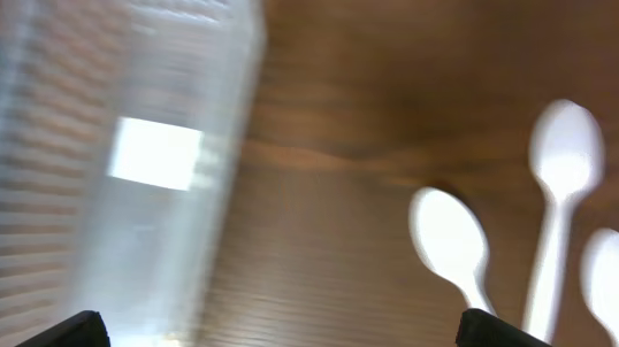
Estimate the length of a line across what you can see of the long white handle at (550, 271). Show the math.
True size ≈ 1.7 cm
Endpoints: (534, 269), (562, 274)
Apparent size = √((562 - 534)² + (274 - 269)²) = 28 px
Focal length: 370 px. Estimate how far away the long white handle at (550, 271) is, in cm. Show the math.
Depth = focal length × true size / apparent size = 370 × 1.7 / 28 = 22.5 cm
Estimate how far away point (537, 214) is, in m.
0.237
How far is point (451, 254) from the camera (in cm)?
24.3
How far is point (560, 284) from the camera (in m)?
0.234
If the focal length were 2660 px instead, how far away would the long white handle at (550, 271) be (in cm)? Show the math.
Depth = focal length × true size / apparent size = 2660 × 1.7 / 28 = 161.5 cm
